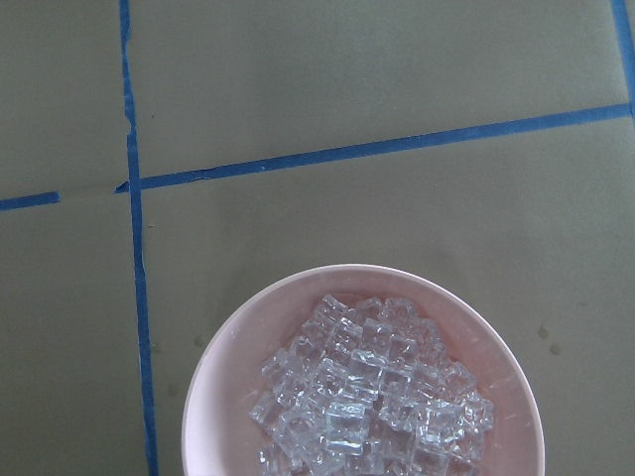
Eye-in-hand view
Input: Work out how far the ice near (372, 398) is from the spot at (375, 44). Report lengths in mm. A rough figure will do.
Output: About 276mm, straight-line.
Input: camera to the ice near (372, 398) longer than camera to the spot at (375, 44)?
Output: no
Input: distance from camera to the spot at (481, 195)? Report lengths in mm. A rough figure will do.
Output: The camera is 355mm from the spot at (481, 195).
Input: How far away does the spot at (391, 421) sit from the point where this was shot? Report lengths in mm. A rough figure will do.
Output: Close to 303mm.
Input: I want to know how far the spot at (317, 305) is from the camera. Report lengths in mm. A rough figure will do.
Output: Roughly 322mm from the viewpoint.
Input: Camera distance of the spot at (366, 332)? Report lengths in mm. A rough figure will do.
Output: About 313mm.
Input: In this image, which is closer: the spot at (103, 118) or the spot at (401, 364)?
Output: Should be the spot at (401, 364).
